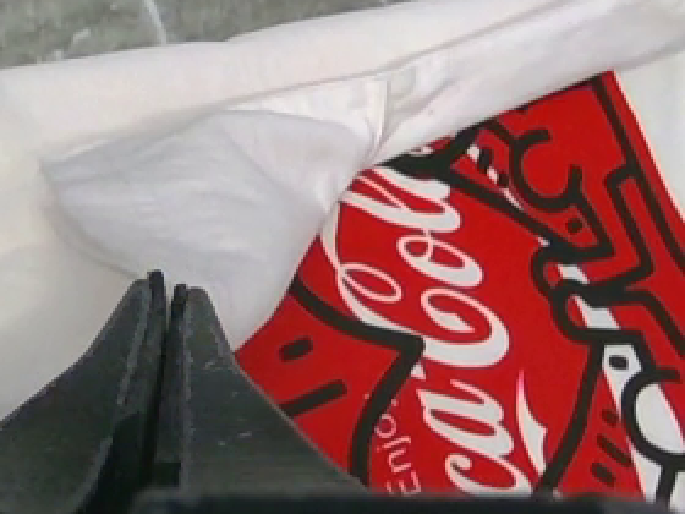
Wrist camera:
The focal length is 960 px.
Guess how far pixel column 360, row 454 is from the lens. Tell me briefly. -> Depth: 14.6 inches.
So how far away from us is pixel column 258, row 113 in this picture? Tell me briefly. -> Approximately 14.6 inches.
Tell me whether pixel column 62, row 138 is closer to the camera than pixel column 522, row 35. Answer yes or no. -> yes
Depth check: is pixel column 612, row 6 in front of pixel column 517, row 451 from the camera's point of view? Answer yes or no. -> no
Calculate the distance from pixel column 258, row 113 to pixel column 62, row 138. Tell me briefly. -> 3.0 inches
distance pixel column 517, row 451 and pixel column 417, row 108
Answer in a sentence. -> My estimate is 5.7 inches.
